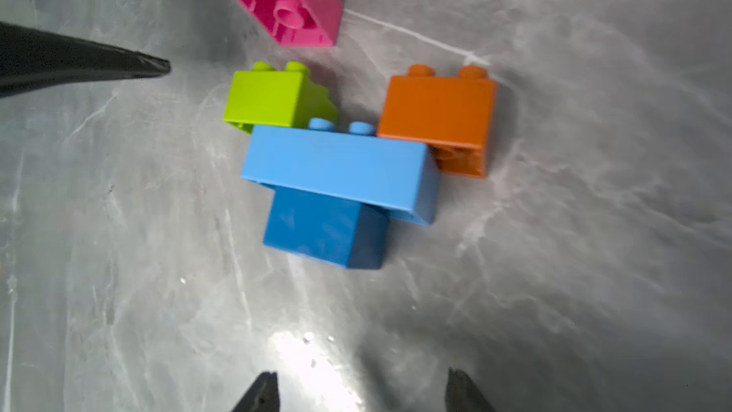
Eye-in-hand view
<question>A graduated filter darkens the photo progressively toward its bottom edge. Which of the lime brick at pixel column 269, row 96 or the dark blue brick at pixel column 325, row 228 gets darkened more?</question>
<answer>the dark blue brick</answer>
<question>Would a leftward swipe starting at the orange brick at pixel column 438, row 109, as seen by the camera, head toward the dark blue brick at pixel column 325, row 228?</question>
<answer>yes</answer>
<question>Reading the picture upward from its lower edge, which comes last, the lime brick at pixel column 269, row 96 or the long light-blue brick at pixel column 340, row 167?</question>
<answer>the lime brick</answer>
<question>When passing the orange brick at pixel column 438, row 109 over to the lime brick at pixel column 269, row 96, does the object travel leftward in the photo?</question>
<answer>yes</answer>
